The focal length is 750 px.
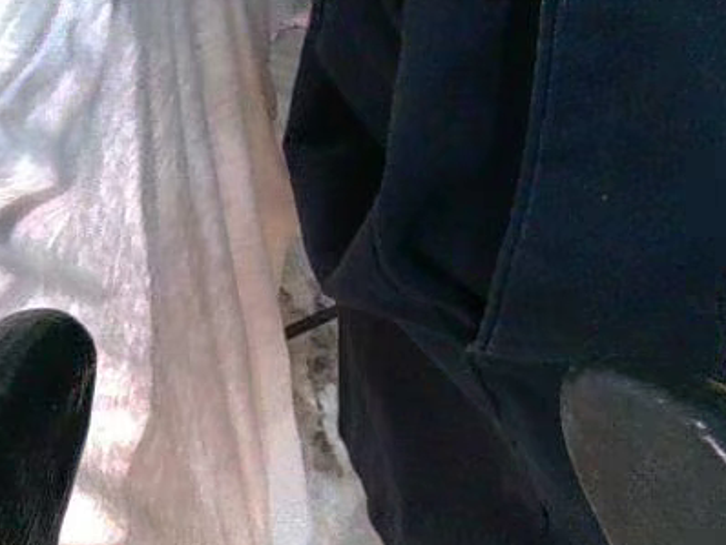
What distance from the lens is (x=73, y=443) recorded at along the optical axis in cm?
9.1

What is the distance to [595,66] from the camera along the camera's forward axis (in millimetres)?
141

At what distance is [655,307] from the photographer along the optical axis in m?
0.153

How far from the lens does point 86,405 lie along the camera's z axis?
98mm

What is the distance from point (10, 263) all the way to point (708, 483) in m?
0.183

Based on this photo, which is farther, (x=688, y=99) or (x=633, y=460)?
(x=688, y=99)

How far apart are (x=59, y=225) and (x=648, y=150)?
171 millimetres

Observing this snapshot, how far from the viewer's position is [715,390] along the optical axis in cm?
8.2

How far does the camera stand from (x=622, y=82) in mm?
142

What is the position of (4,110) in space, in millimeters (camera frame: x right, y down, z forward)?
(-119, -54, 238)

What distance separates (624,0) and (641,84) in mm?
15

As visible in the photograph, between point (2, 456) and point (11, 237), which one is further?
point (11, 237)

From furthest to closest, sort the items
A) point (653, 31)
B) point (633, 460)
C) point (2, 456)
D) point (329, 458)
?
1. point (329, 458)
2. point (653, 31)
3. point (633, 460)
4. point (2, 456)

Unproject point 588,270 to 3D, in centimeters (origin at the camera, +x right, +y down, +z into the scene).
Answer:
(4.3, 0.0, 14.7)

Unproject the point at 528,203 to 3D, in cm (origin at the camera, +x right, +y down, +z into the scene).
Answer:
(3.0, -1.3, 14.2)

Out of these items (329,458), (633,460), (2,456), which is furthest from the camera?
(329,458)

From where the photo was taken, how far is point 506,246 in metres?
0.145

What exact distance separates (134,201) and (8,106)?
2.01 inches

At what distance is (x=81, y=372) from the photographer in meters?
0.094

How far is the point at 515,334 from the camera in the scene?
15.1 centimetres

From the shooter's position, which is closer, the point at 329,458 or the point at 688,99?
the point at 688,99

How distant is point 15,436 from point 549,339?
0.109 meters
